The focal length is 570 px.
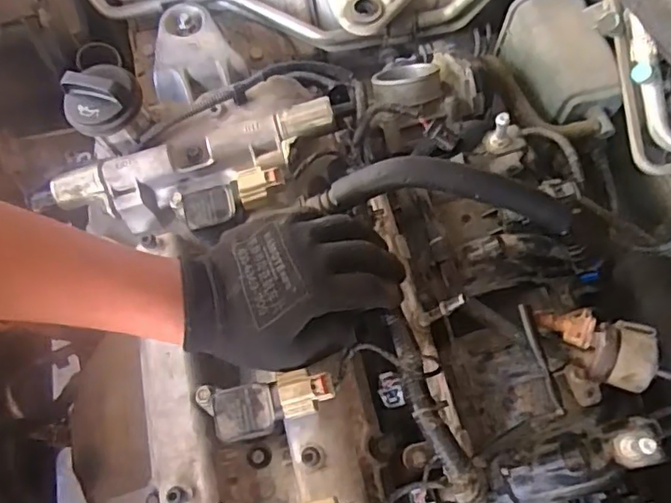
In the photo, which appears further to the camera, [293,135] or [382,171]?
[293,135]

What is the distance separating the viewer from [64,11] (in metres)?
0.674

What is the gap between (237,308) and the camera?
360mm

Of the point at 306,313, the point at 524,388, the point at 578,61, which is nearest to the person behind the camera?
the point at 306,313

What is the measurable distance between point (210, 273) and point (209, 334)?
4.2 cm

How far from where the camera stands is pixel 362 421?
0.413m

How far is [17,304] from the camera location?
304 mm

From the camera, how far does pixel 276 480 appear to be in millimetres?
404

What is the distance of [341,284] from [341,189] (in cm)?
8.1

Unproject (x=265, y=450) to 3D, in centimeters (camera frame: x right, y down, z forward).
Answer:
(-5.1, 14.4, 40.9)

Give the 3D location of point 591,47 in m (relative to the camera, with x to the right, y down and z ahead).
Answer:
(0.250, -0.199, 0.574)

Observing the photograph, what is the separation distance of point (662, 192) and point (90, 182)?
54.6cm

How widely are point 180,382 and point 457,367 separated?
0.212 metres

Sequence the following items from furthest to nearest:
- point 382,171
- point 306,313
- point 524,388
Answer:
point 524,388 > point 382,171 > point 306,313

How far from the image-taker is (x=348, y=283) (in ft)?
1.208

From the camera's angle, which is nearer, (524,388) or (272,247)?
(272,247)

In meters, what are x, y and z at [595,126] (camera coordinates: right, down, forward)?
(0.257, -0.124, 0.583)

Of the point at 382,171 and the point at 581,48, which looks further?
the point at 581,48

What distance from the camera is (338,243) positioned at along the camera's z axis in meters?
0.381

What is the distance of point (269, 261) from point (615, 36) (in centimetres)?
42.2

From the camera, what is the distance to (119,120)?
447 millimetres

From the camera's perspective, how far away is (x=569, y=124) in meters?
0.587

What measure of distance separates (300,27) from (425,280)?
353mm
